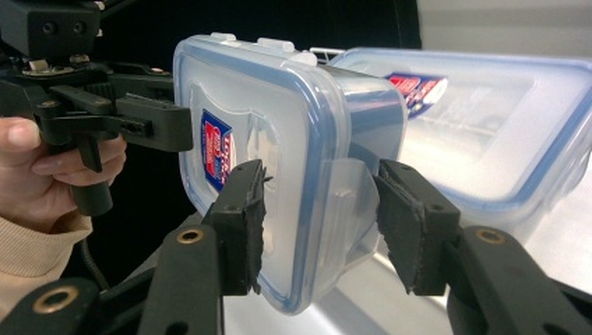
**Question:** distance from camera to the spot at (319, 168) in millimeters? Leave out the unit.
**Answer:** 81

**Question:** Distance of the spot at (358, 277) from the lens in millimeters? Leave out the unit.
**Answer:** 397

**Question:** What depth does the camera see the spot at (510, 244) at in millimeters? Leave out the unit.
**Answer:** 62

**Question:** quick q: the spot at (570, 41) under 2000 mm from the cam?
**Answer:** yes

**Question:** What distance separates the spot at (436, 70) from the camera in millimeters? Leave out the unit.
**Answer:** 206

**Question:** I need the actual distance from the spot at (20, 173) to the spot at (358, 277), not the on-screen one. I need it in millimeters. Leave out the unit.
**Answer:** 359

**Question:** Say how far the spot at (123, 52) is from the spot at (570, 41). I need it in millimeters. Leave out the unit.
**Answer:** 1727

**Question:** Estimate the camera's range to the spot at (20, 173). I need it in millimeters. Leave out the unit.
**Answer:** 200

